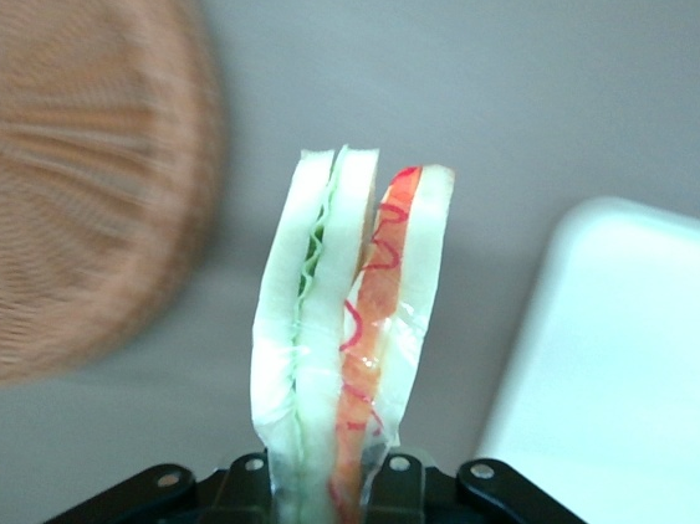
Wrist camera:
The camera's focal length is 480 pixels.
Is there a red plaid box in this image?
No.
What depth would a depth sensor at the camera report for the surface at (141, 483)? Answer in cm.
Roughly 10.8 centimetres.
Depth of the sandwich from the viewer? Answer in cm.
Roughly 12.8 centimetres.
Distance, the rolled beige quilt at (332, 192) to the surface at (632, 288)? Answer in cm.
Not in the image.
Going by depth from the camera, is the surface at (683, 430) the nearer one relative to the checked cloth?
Not visible.
